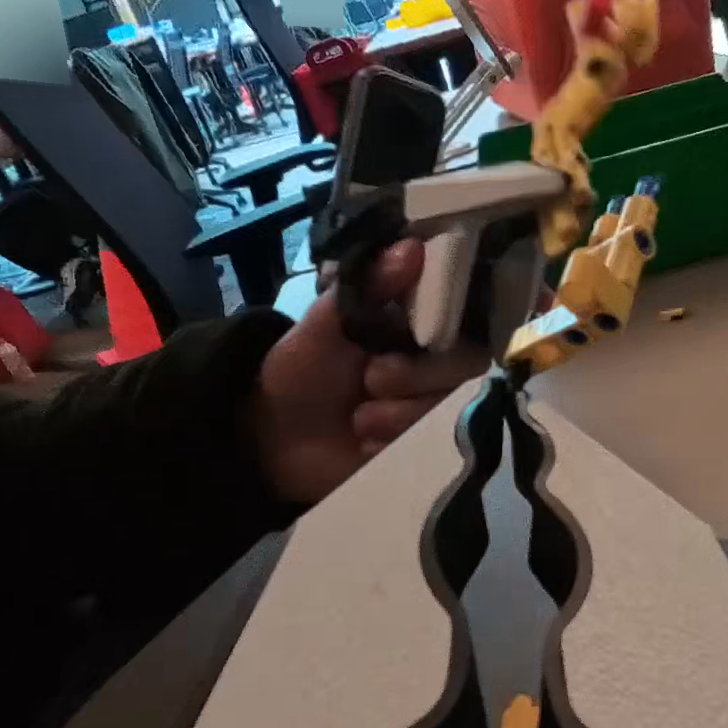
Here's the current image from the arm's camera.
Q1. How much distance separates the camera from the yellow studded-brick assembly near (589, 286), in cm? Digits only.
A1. 13.2

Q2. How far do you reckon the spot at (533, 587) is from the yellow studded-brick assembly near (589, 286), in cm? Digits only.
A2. 21.7

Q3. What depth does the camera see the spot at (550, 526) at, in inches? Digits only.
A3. 3.8

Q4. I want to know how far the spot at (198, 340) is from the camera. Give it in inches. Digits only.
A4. 14.4

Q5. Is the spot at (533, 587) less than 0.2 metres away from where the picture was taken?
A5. no

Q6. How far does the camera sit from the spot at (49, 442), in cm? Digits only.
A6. 39.9

